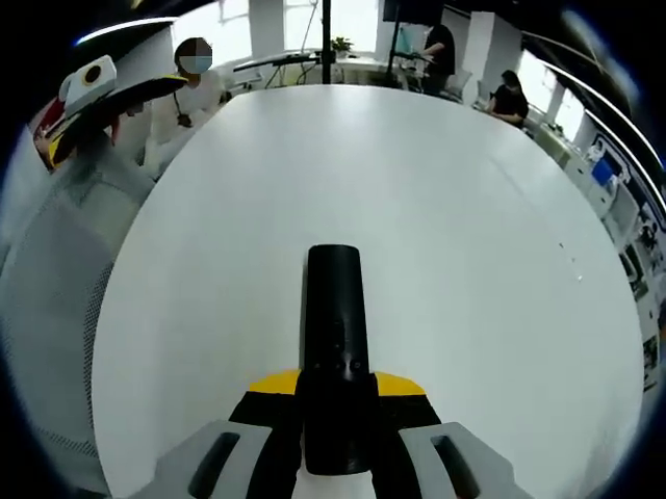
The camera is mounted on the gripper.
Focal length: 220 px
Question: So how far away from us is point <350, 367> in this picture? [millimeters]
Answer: 103 millimeters

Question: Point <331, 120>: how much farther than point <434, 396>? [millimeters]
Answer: 208 millimeters

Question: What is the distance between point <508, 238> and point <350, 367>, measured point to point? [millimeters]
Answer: 222 millimeters

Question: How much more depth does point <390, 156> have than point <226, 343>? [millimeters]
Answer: 127 millimeters

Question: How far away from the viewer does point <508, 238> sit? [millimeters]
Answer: 190 millimeters

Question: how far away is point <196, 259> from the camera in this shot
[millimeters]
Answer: 164 millimeters

